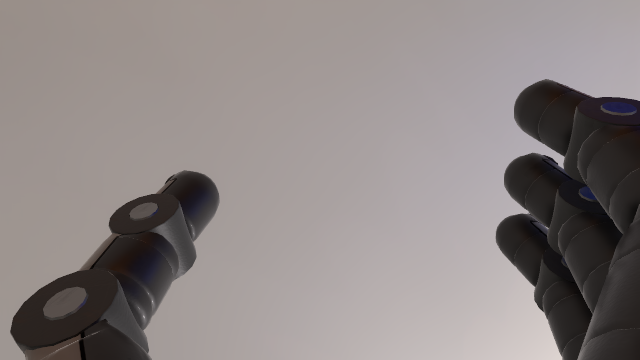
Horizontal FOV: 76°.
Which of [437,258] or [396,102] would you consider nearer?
[396,102]

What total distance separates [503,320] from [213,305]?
0.426m

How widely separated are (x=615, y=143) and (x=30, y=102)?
284 millimetres

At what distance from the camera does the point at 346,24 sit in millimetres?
341

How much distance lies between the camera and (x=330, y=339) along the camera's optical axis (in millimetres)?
414

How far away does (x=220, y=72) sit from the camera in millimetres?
298

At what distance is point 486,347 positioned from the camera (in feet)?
1.865

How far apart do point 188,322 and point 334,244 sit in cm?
14.2

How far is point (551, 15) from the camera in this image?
0.474m

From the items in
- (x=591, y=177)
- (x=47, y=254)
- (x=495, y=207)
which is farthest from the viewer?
(x=495, y=207)

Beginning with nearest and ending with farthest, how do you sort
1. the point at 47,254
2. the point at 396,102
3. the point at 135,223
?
the point at 135,223 → the point at 47,254 → the point at 396,102

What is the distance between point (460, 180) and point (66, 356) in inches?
17.14

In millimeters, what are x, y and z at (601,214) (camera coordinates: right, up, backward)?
(67, -8, -98)

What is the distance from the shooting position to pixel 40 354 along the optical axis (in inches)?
3.09

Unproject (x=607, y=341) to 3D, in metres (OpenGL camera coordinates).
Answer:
(0.033, -0.019, -0.048)

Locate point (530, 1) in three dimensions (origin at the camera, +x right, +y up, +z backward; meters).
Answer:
(0.229, 0.194, -0.450)

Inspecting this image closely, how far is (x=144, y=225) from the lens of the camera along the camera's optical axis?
0.111 m

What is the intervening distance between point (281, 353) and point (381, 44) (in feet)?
0.970

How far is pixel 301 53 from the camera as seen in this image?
326 millimetres

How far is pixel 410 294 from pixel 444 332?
9.4 centimetres

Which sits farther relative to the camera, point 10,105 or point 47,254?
point 47,254

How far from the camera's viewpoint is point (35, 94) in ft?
0.805

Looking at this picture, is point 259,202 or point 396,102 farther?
point 396,102
